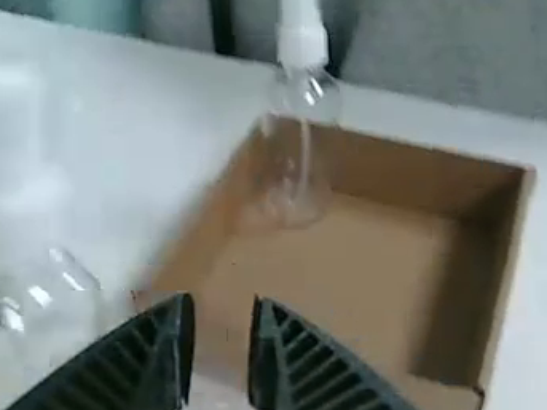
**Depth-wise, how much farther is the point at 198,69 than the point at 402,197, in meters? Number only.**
0.132

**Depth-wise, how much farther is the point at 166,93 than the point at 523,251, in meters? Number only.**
0.111

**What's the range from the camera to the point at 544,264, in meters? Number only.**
0.423

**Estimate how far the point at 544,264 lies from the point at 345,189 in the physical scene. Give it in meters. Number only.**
0.123

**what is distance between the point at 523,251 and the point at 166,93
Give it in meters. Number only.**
0.277

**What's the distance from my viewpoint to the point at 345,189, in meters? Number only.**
0.449

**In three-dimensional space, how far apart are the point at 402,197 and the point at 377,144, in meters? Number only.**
0.042

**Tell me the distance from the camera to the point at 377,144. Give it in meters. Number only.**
0.413

